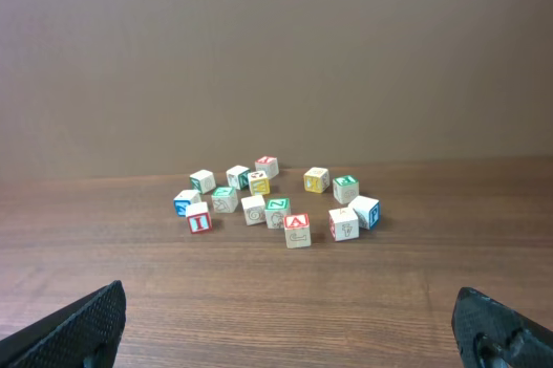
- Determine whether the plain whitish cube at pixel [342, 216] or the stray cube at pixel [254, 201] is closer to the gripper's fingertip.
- The plain whitish cube is the nearer one.
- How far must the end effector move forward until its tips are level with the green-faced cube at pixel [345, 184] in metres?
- Looks like 0.377 m.
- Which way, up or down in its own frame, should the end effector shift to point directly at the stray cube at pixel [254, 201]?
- Shift down.
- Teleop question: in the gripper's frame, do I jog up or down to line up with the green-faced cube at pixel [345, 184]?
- It's down.
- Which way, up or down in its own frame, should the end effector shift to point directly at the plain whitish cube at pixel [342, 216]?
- Move the gripper down.
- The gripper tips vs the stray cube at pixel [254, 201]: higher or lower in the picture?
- The gripper tips are lower in the picture.
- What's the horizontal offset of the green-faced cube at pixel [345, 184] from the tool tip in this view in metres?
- 0.080 m to the right.
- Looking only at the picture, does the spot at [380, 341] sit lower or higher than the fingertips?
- In the picture, the spot at [380, 341] appears lower than the fingertips.
